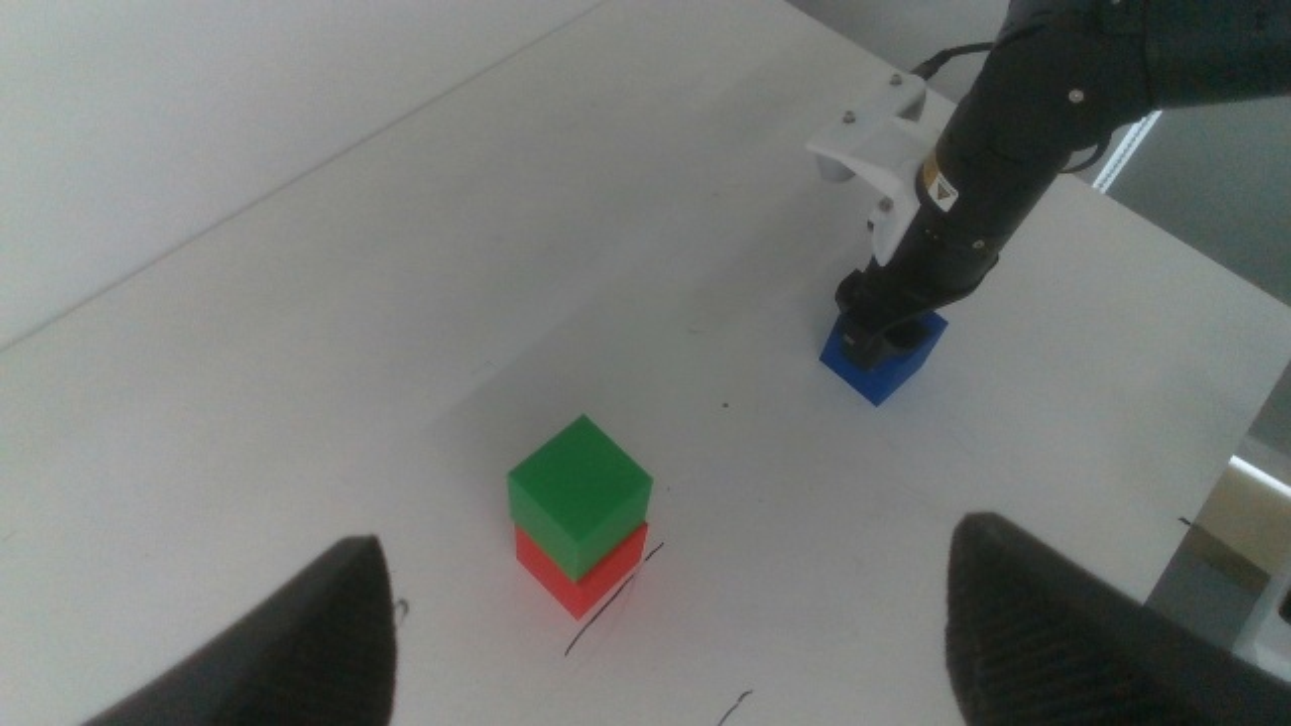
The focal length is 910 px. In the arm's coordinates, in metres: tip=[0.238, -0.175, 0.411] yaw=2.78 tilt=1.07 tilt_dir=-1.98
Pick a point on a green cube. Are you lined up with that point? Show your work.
Green cube: pixel (579, 485)
Going straight down, the gripper lands: below the image
Error right in the image ≈ -0.020 m
Error up in the image ≈ 0.173 m
Image right, in the arm's axes = (cos(yaw), sin(yaw)) = (cos(2.78), sin(2.78)) = (-0.935, 0.354)
Image up, in the arm's axes = (-sin(yaw), cos(yaw)) = (-0.354, -0.935)
Move = error right × image right + error up × image up = -0.020 × (-0.935, 0.354) + 0.173 × (-0.354, -0.935) = (-0.043, -0.169) m
Goal = tip + move = (0.238, -0.175) + (-0.043, -0.169) = (0.195, -0.344) m
Distance to move = √((-0.043)² + (-0.169)²) = 0.174 m
Lined up (within 0.02 m)? 0.174 ≥ 0.02, so no
